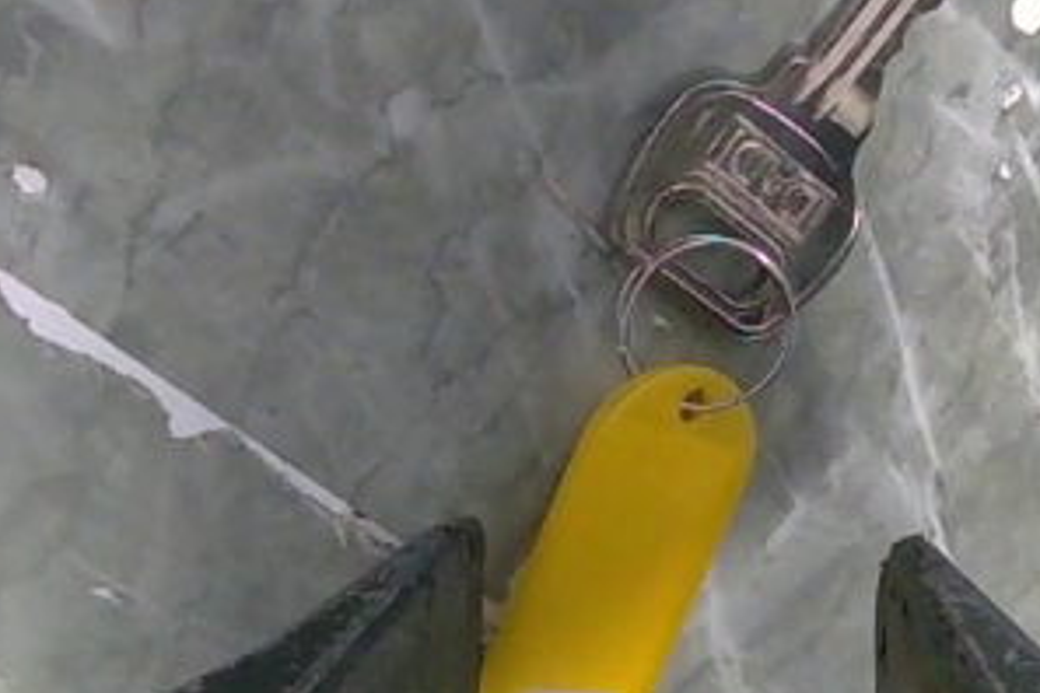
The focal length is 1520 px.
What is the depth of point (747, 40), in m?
0.144
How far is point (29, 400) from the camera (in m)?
0.131
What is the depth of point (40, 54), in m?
0.121
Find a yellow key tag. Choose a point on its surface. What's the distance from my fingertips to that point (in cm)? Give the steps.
Where the fingertips would meet: at (672, 562), depth ≈ 14.9 cm
Yellow key tag: at (649, 488), depth ≈ 15.1 cm
Forward = object depth - fingertip depth = 15.1 - 14.9 = 0.2 cm
Right of the fingertips ≈ -0.2 cm
Down from the fingertips ≈ -0.7 cm
Straight-line distance = √(forward² + right² + down²) = √(0.2² + (-0.2)² + (-0.7)²) = 0.8 cm
